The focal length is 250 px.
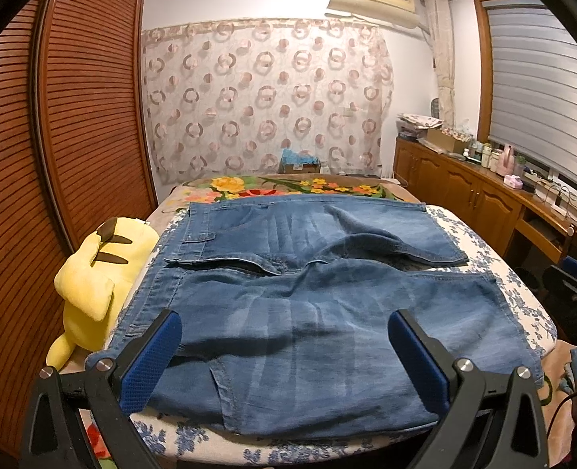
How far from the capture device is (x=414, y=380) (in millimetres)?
72

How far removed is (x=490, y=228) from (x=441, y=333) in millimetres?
1428

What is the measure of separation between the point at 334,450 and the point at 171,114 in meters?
2.280

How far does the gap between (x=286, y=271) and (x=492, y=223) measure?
1.504 m

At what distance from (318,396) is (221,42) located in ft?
7.485

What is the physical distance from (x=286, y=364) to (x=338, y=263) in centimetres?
14.8

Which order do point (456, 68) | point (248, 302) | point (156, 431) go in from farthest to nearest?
point (456, 68)
point (248, 302)
point (156, 431)

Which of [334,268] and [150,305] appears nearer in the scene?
[150,305]

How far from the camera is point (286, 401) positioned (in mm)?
165

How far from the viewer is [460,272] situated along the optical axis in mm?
344

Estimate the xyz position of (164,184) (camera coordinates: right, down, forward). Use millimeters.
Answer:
(-1151, -480, 2064)

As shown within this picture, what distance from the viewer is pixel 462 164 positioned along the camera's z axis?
1.372 m

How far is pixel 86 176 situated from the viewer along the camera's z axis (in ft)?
2.036

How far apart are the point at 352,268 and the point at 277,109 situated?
1.956 m

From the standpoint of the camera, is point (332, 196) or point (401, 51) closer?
point (332, 196)

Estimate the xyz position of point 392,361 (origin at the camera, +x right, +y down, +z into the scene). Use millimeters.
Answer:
(94, 112, 185)

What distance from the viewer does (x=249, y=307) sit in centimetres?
22.9

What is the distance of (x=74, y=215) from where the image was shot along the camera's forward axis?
562 millimetres

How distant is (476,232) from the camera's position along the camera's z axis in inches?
50.04

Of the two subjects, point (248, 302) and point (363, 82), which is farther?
point (363, 82)

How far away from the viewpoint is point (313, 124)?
6.578ft

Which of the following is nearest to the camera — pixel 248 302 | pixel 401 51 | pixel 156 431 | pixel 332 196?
pixel 156 431

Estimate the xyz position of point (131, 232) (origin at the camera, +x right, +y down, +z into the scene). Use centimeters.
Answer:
(-41.1, -0.9, 55.4)
